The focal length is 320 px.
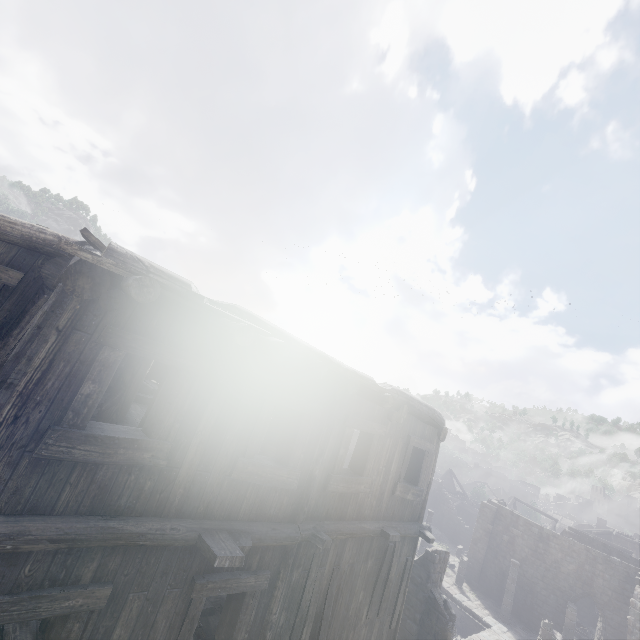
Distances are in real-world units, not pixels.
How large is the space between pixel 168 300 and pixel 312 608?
19.8ft

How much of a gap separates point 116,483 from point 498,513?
33608 mm

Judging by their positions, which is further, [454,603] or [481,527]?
[481,527]

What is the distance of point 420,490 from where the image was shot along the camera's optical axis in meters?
8.23

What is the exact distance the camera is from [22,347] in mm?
3199

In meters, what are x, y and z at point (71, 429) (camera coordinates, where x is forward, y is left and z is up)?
(3.40, 2.64, -1.16)

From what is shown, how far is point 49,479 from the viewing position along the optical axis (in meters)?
3.33

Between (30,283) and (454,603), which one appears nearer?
(30,283)

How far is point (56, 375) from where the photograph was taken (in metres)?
3.35

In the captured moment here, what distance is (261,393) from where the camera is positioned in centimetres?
509

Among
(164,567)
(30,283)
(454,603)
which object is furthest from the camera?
(454,603)

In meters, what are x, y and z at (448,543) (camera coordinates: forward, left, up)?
(36.09, -14.49, -25.21)

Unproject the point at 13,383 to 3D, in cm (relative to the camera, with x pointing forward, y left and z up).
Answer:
(310, 297, -62)

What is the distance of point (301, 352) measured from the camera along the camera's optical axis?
13.2ft

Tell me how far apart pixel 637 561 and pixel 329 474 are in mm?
39258

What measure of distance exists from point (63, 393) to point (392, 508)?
714cm

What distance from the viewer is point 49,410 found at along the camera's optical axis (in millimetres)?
3316

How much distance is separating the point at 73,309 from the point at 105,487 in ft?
6.76

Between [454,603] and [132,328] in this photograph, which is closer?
[132,328]

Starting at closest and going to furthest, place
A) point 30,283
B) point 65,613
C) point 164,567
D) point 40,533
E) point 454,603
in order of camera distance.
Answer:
point 40,533
point 65,613
point 164,567
point 30,283
point 454,603

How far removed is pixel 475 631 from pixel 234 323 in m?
28.4

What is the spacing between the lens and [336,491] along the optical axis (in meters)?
6.17

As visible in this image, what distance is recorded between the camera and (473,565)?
27438 mm
